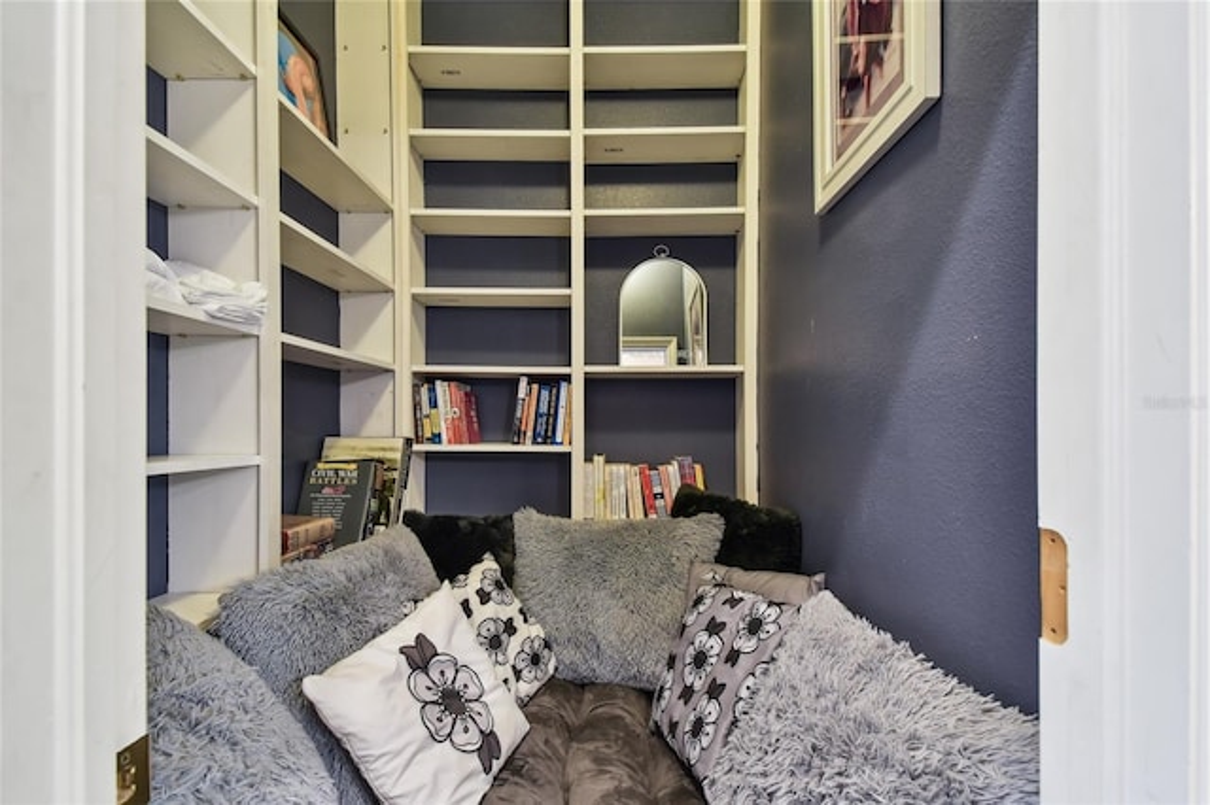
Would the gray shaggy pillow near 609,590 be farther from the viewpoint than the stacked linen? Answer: Yes.
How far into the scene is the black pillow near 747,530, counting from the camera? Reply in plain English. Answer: The camera is separated from the black pillow near 747,530 by 6.0 feet.
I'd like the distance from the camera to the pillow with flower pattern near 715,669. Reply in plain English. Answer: The range from the camera to the pillow with flower pattern near 715,669 is 4.7 feet.
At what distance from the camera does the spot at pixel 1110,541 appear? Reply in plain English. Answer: The distance from the camera to the spot at pixel 1110,541 is 2.1 feet.
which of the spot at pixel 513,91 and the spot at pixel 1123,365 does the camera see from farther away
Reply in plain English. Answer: Measured from the camera, the farther of the spot at pixel 513,91 and the spot at pixel 1123,365 is the spot at pixel 513,91.
